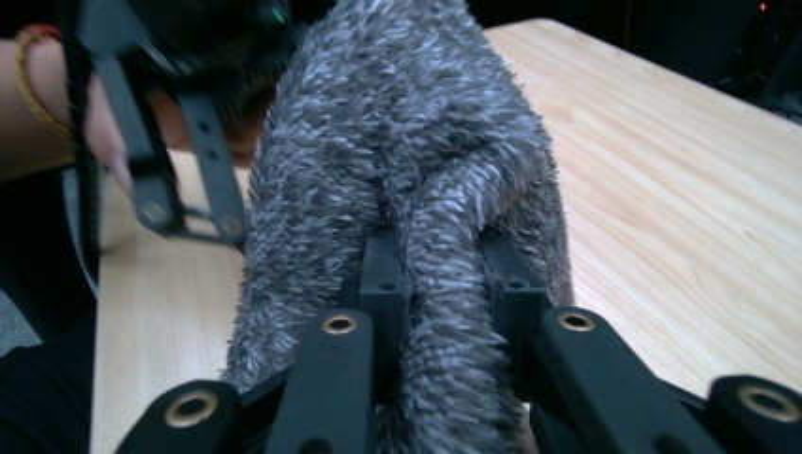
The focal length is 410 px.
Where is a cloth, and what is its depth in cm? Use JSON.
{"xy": [417, 190], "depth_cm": 9.1}
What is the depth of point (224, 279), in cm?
27.1
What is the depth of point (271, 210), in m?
0.09
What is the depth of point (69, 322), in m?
0.42
